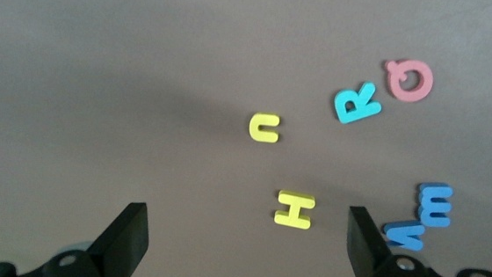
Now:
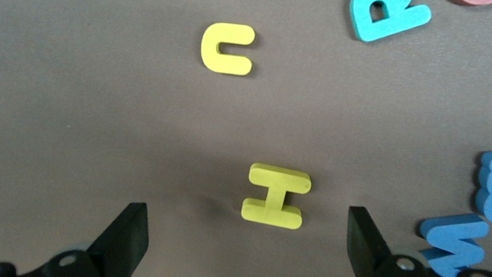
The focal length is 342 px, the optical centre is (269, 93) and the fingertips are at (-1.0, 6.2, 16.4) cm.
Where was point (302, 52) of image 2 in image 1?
[307, 129]
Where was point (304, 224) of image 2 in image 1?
[312, 226]
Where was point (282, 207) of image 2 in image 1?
[298, 216]
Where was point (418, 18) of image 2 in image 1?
[373, 110]
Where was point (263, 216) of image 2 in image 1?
[287, 221]
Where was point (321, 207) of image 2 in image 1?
[321, 216]
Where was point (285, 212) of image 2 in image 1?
[300, 219]
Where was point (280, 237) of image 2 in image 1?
[297, 234]
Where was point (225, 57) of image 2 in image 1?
[263, 133]
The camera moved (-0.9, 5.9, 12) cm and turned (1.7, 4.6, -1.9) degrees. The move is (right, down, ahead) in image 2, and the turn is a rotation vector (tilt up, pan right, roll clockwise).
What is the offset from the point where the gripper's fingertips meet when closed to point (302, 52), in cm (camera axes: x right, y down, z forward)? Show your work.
In image 1: (307, 129)
Lens distortion: small
With the camera's turn undone = (307, 129) rotated by (-1.7, -4.6, 1.9) degrees = (278, 140)
Parallax in y = 140 - 52 = 88 px
Pixels from centre = 140 - 93 = 47 px
Depth = (focal length * move down - pixels from centre * move ahead) / parallax = (342 * 5.9 - 47 * 12) / 88 = (2017.8 - 564) / 88 = 1453.8 / 88 = 16.5 cm
Right of the camera = (x - centre x) * depth / focal length = (302 - 269) * 16.5 / 342 = 1.6 cm
Down from the camera = (y - centre y) * depth / focal length = (52 - 93) * 16.5 / 342 = -2.0 cm
Offset = (right, down, depth) - fingertips = (1.6, -2.0, 16.5) - (-1.0, 6.2, 16.4) = (2.6, -8.2, 0.1) cm
Between the fingers? no
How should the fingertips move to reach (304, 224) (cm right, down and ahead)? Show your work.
In image 1: (312, 226)
Lens distortion: small
With the camera's turn undone = (312, 226) rotated by (-1.7, -4.6, 1.9) degrees = (280, 238)
Parallax in x = 280 - 304 = -24 px
Pixels from centre = 280 - 269 = 11 px
Depth = (focal length * move right - pixels from centre * move ahead) / parallax = (342 * (-0.9) - 11 * 12) / (-24) = (-307.8 - 132) / (-24) = -439.8 / (-24) = 18.3 cm
Right of the camera = (x - centre x) * depth / focal length = (304 - 269) * 18.3 / 342 = 1.9 cm
Down from the camera = (y - centre y) * depth / focal length = (224 - 93) * 18.3 / 342 = 7.0 cm
Offset = (right, down, depth) - fingertips = (1.9, 7.0, 18.3) - (-1.0, 6.2, 16.4) = (2.9, 0.8, 1.9) cm
Between the fingers? no
